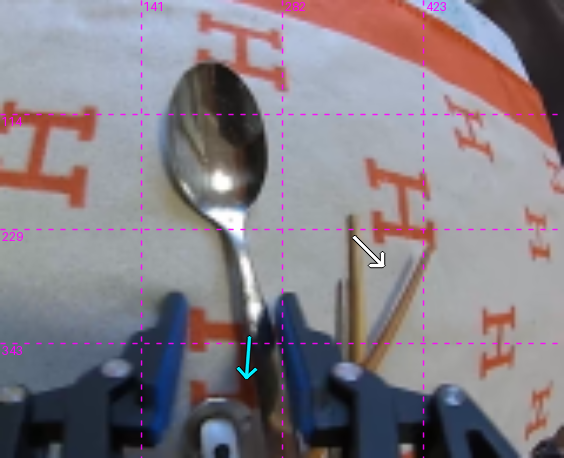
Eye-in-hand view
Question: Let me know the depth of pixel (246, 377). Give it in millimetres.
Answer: 129 mm.

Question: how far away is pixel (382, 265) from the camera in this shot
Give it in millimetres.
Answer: 165 mm.

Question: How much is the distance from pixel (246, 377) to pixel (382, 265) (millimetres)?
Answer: 82 mm.

